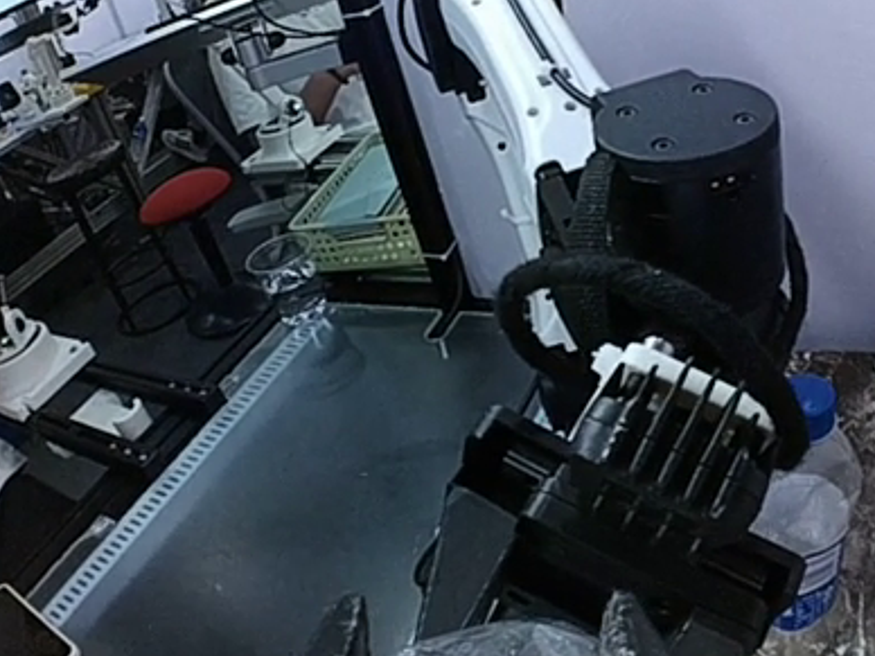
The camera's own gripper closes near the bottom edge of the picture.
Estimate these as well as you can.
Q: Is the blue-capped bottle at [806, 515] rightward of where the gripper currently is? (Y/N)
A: Y.
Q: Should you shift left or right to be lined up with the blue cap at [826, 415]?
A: Right.
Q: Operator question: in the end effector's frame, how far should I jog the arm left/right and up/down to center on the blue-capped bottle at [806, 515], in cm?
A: Right 16.0 cm, down 18.7 cm.
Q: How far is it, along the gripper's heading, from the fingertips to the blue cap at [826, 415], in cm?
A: 19.5 cm.
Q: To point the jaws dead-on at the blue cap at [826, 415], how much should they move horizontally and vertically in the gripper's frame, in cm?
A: Right 15.6 cm, down 12.5 cm.
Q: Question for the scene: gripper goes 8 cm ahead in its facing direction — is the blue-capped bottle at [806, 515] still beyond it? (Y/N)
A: Y.
